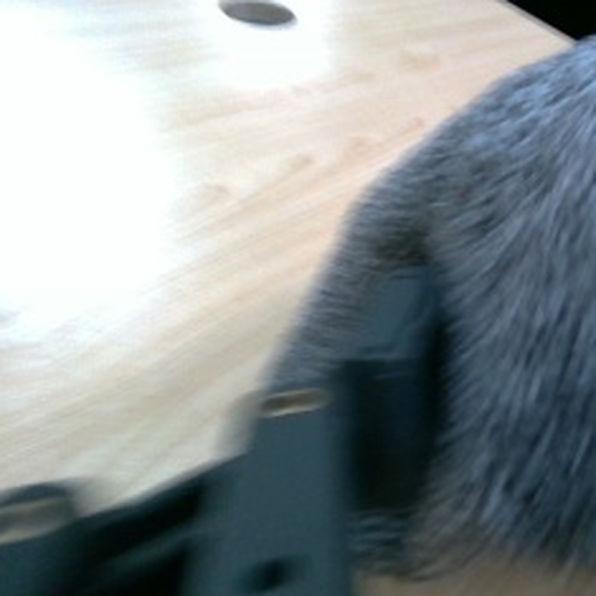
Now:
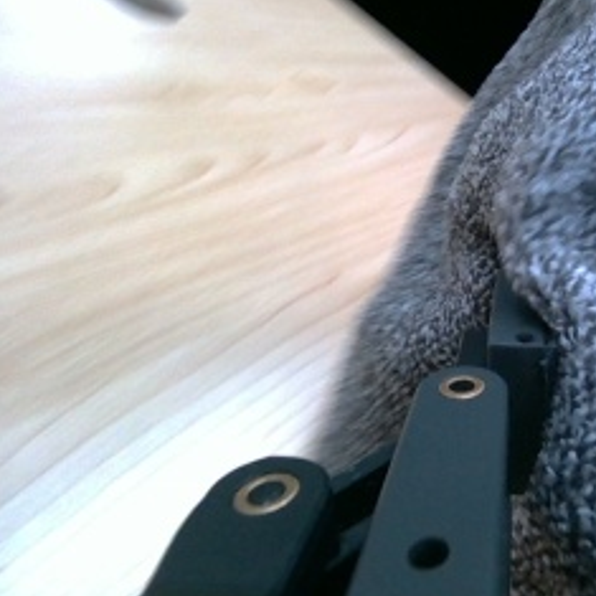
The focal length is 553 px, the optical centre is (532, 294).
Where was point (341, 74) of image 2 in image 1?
[442, 48]
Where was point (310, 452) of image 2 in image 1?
hidden
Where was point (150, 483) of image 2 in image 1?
hidden
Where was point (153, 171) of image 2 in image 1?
[252, 175]
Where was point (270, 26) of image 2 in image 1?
[373, 14]
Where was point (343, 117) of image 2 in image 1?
[442, 92]
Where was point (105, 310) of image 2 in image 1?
[200, 315]
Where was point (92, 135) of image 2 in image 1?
[202, 150]
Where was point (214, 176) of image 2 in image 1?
[309, 172]
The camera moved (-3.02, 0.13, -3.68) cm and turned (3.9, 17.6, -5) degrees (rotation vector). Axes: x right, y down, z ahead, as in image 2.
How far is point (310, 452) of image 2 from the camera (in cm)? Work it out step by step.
In image 1: hidden, so can't triangulate
Depth by eye ≈ 20.2 cm
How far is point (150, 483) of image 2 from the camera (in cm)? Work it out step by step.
In image 1: hidden, so can't triangulate
Depth by eye ≈ 16.7 cm
